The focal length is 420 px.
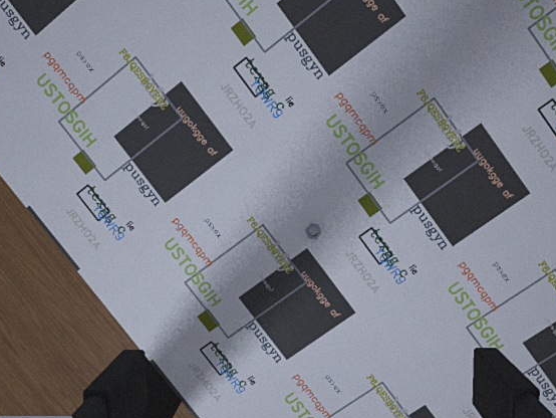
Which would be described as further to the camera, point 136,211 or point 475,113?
point 136,211

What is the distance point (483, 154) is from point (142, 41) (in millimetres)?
317

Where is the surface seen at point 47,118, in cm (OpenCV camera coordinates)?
(-21.2, -8.4, 39.9)

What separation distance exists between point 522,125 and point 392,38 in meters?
0.135

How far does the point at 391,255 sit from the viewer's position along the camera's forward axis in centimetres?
38.5

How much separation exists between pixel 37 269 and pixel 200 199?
90.0 cm

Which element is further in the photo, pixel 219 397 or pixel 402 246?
pixel 219 397

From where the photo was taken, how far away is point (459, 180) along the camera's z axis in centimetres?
37.0

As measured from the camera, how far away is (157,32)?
0.379m

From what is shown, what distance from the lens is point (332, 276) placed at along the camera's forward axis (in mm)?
393

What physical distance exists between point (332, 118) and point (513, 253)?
20.3cm

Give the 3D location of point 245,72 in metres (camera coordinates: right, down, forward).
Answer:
(-0.029, -0.120, 0.376)

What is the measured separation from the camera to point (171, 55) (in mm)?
380

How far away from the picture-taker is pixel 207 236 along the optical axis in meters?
0.400

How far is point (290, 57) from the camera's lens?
1.215 ft

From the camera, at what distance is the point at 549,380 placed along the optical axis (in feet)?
1.266

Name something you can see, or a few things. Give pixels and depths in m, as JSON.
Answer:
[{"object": "nut", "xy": [313, 226], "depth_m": 0.382}]

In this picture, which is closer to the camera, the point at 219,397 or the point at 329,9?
the point at 329,9
